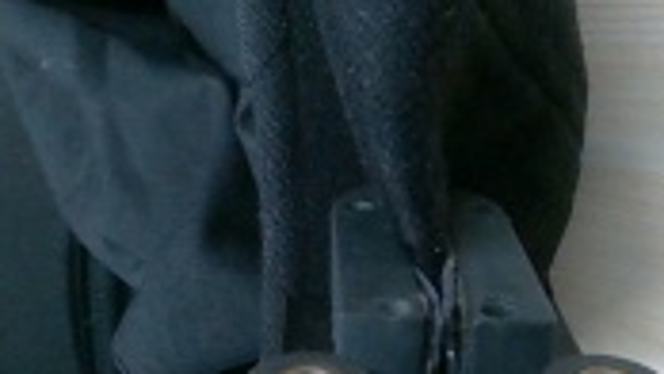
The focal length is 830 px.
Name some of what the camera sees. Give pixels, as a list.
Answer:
- black fabric (372, 43)

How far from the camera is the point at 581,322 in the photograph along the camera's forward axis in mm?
207

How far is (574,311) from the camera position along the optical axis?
0.683 ft

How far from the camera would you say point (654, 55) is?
18.8 centimetres

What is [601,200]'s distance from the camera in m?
0.201

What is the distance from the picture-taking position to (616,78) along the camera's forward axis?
7.68 inches

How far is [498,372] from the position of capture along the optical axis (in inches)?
3.08
